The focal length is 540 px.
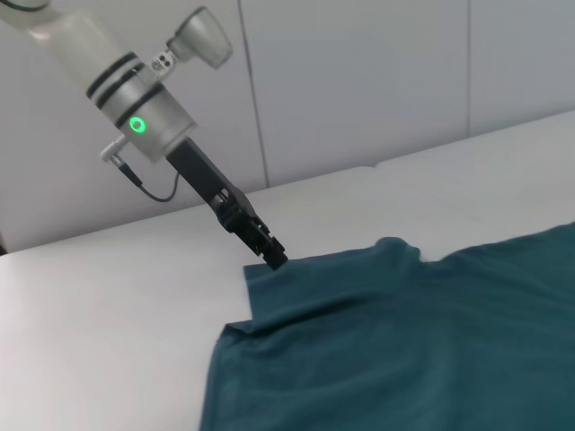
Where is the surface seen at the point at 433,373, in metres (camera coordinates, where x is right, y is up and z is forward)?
(0.110, -0.122, 0.427)

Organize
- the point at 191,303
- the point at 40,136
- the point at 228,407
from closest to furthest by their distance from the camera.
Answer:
the point at 228,407
the point at 191,303
the point at 40,136

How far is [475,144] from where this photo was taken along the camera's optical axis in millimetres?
936

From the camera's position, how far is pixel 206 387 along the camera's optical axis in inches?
17.50

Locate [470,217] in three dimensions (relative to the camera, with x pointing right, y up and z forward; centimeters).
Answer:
(21.9, 0.0, 67.3)

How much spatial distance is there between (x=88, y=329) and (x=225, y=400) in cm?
20.6

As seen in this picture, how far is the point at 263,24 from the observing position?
77.7 centimetres

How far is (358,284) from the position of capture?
0.557 meters

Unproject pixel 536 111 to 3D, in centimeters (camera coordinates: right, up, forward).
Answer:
(44.8, 19.4, 100.9)

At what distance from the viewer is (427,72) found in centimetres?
89.8

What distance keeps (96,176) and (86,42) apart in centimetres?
37.0

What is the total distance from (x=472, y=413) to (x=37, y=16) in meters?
0.445

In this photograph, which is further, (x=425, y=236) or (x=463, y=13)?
(x=463, y=13)

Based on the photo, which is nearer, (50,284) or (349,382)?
(349,382)

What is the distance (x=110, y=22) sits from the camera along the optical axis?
28.08 inches

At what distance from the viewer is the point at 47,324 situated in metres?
0.579

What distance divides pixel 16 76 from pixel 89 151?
0.128 meters

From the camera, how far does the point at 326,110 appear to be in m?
0.863

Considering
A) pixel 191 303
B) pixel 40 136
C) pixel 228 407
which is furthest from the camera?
pixel 40 136

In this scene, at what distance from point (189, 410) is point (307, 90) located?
54.5 centimetres

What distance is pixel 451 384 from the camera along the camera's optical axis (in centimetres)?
41.3

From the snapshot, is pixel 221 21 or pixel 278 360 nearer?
pixel 278 360

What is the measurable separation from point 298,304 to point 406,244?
15.0 centimetres
